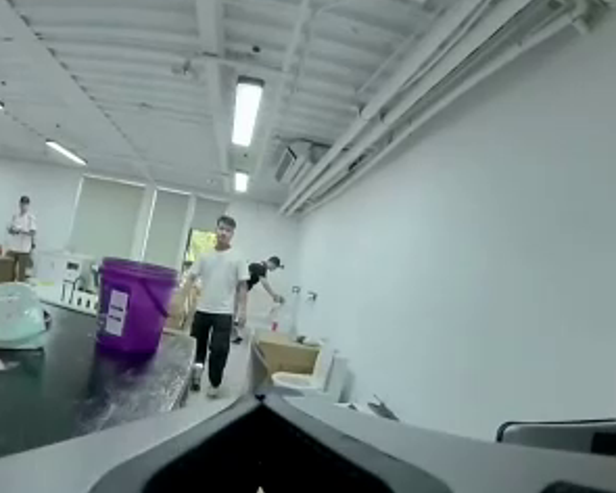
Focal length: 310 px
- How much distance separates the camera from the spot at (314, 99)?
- 2.69 m.
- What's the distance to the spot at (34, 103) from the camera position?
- 2.86 m.
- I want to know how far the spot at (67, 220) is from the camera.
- 3.72 m.
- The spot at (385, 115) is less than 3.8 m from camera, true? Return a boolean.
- True
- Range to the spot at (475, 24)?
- 1.22 m.
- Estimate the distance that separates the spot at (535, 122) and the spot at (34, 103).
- 4.88 m.
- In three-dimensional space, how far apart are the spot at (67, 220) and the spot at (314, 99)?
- 3.77 m.
